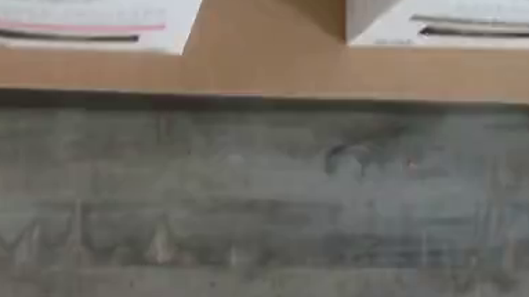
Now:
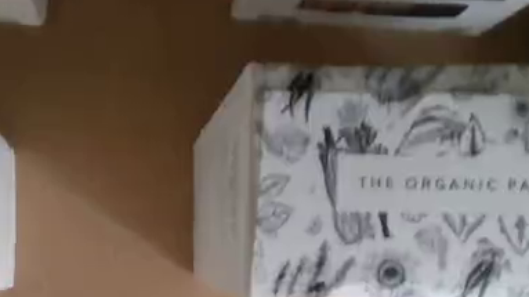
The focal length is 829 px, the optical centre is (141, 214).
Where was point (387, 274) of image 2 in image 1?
out of view
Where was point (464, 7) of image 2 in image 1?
out of view
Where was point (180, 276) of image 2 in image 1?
[333, 48]
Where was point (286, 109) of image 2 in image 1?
out of view
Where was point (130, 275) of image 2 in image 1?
[287, 46]
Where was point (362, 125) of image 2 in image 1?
out of view
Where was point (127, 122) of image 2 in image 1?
out of view
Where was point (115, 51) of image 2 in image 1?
out of view
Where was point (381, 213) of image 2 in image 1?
out of view
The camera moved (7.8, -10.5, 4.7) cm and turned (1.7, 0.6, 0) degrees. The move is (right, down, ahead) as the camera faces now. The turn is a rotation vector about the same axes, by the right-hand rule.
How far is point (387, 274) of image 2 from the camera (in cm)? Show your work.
In image 1: out of view, so can't triangulate
Depth ≈ 21.3 cm
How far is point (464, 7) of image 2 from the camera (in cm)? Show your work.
In image 1: out of view, so can't triangulate
Depth ≈ 36.2 cm
